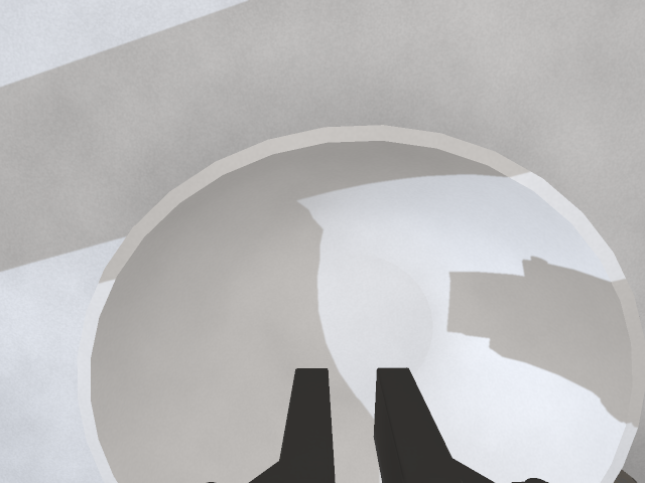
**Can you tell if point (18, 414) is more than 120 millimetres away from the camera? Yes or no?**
Yes.

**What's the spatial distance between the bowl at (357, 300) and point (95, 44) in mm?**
105 millimetres.

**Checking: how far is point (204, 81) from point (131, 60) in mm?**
21 millimetres.

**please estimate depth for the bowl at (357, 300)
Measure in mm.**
146 millimetres.

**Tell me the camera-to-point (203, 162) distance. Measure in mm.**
139 millimetres.

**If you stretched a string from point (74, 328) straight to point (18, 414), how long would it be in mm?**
41 millimetres.

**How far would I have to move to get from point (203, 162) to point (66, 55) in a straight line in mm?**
47 millimetres.

